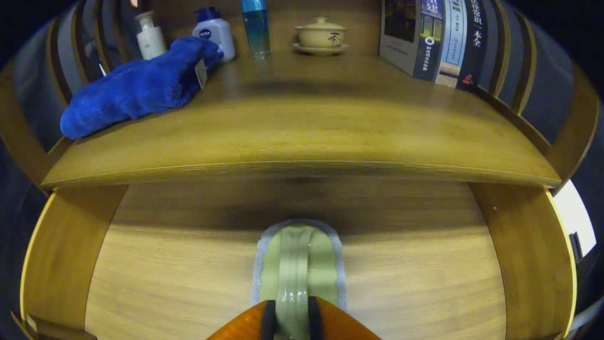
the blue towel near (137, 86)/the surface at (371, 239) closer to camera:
blue towel near (137, 86)
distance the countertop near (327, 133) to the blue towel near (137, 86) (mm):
172
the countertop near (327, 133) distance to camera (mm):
150
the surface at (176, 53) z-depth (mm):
187
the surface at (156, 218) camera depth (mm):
232
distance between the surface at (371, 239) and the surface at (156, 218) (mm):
245
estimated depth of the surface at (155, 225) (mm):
225
